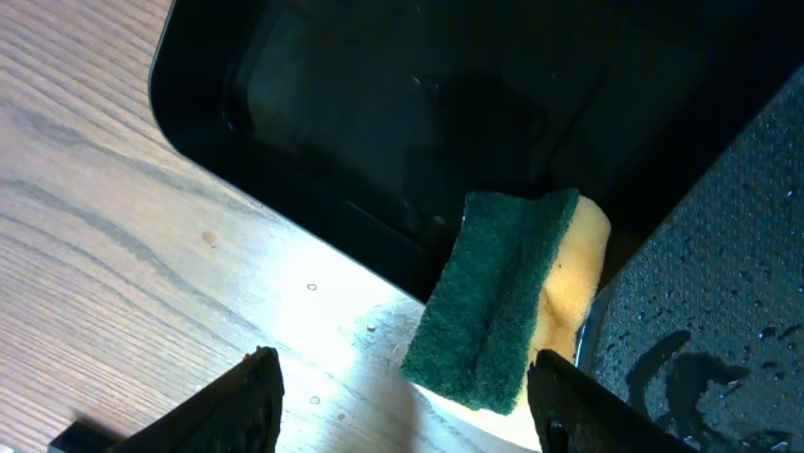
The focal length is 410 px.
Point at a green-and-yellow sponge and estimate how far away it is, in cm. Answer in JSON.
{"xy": [504, 302], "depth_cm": 14.3}
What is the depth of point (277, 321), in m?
0.228
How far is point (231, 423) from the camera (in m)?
0.072
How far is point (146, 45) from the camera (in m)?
0.193
